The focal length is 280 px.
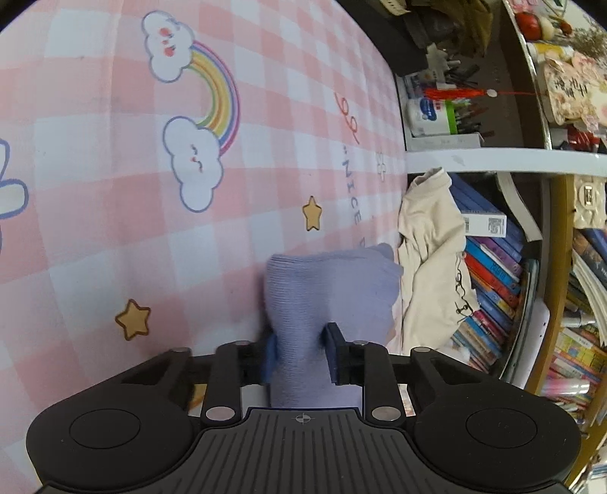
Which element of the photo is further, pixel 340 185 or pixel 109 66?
pixel 340 185

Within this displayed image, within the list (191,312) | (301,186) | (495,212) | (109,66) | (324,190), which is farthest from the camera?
(495,212)

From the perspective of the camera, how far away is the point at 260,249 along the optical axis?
15.6cm

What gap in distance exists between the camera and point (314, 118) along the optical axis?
20.0 centimetres

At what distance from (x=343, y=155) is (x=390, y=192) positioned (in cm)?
15.8

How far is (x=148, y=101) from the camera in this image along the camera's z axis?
0.296 ft

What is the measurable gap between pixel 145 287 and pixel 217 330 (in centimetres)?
4.4

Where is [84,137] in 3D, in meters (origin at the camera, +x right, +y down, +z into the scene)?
(-0.078, -0.044, 0.070)

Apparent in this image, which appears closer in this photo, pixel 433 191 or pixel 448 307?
pixel 433 191

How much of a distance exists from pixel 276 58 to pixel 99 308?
180mm

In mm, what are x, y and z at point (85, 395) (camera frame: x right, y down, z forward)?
(-60, 37, 55)

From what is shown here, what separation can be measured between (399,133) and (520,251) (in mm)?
347

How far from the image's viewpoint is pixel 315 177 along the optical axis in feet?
0.669

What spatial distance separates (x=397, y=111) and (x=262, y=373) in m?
0.485

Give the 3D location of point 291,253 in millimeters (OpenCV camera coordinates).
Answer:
(-8, -6, 182)

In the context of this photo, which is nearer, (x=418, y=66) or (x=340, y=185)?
(x=340, y=185)

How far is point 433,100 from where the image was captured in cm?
45.4

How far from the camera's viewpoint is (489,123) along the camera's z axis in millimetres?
531

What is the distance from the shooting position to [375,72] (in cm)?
33.4

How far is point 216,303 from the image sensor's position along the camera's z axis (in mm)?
131

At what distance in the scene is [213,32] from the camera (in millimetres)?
110

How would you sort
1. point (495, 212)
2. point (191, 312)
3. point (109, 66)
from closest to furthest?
point (109, 66)
point (191, 312)
point (495, 212)

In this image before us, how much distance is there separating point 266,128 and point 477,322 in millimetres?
577
